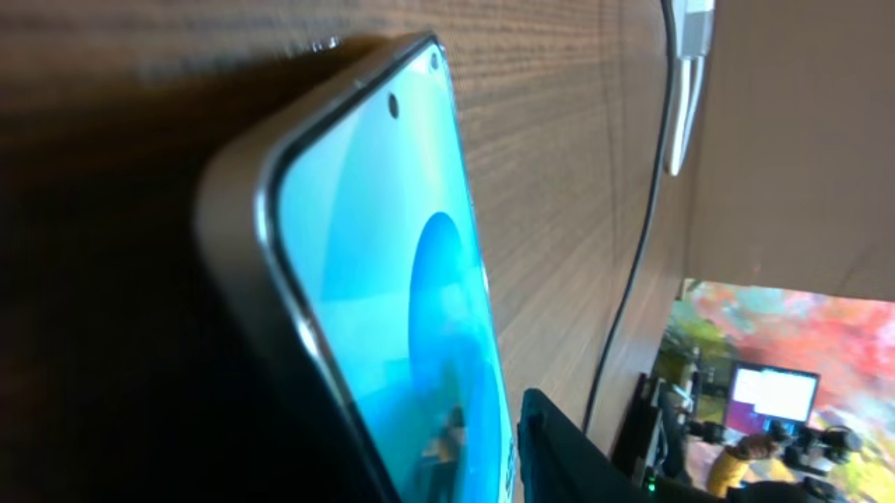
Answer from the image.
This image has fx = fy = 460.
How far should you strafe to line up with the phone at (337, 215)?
left: 12 mm
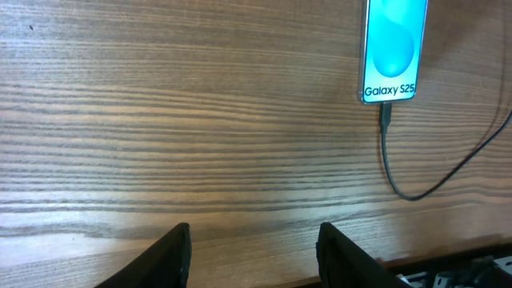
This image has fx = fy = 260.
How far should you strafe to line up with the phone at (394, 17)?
right: 135 mm
